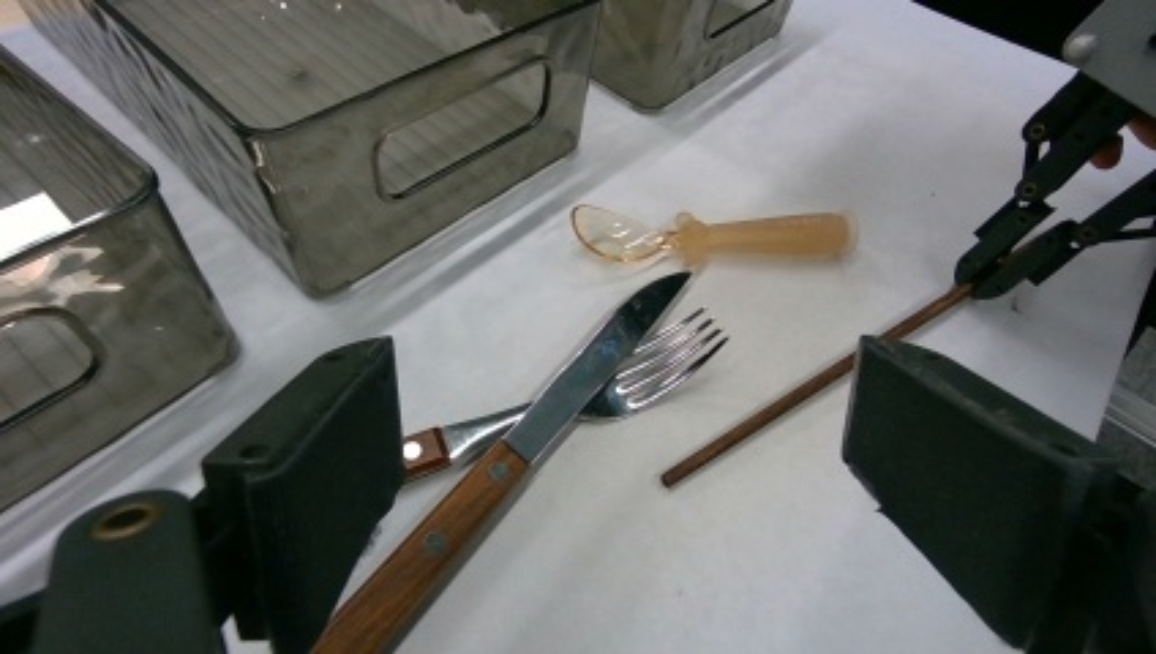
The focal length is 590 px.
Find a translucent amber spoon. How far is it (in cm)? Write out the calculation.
Location: (710, 235)
Edges: (576, 233), (854, 242)
Span in pixels = sqrt((854 - 576)^2 + (242 - 233)^2) = 278 px
Real span: about 12.4 cm
Depth = focal length * real span / span in pixels = 590 * 12.4 / 278 = 26.3 cm
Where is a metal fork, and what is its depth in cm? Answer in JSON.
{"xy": [642, 371], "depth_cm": 22.0}
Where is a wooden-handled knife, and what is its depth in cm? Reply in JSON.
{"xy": [546, 437], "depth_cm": 19.4}
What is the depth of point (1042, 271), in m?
0.238
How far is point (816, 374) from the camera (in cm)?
22.9
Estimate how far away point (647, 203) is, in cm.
27.6
